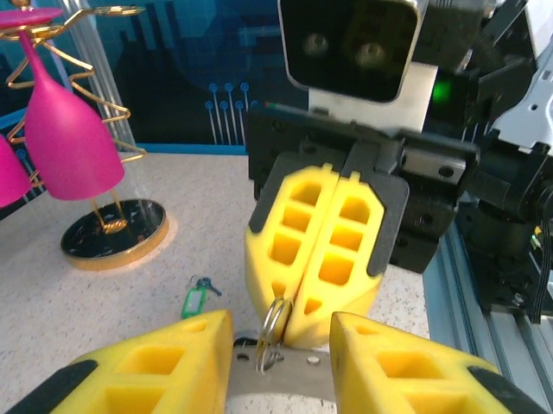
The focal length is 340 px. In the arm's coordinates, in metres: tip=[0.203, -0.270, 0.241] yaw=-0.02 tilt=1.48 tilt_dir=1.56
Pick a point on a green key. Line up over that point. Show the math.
Green key: at (193, 302)
Spot straight below the gripper: (285, 363)
Offset right in the picture ~ -0.127 m
Offset up in the picture ~ 0.214 m
Picture right, in the arm's axes = (cos(yaw), sin(yaw)) = (cos(-0.02), sin(-0.02)) = (1.000, -0.020)
Picture up, in the arm's axes = (-sin(yaw), cos(yaw)) = (0.020, 1.000)
Move = offset right * picture right + offset up * picture up = -0.127 * (1.000, -0.020) + 0.214 * (0.020, 1.000) = (-0.123, 0.217) m
New position = tip + move = (0.203, -0.270) + (-0.123, 0.217) = (0.080, -0.053) m
Distance to move = sqrt((-0.123)**2 + 0.217**2) = 0.249 m
Lined up already (within 0.02 m)? 0.249 >= 0.02, so no
